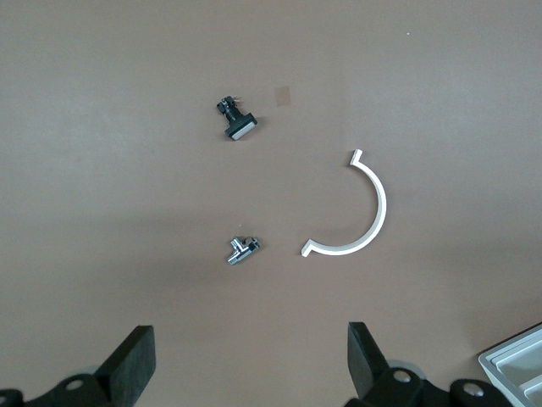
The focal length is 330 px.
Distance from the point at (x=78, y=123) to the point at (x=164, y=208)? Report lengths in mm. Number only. 201
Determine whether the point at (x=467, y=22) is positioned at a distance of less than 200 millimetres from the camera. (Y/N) N.
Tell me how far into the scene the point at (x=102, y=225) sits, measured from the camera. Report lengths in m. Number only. 0.569
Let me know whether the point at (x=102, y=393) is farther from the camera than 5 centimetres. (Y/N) Y.
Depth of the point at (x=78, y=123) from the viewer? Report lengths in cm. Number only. 54.5
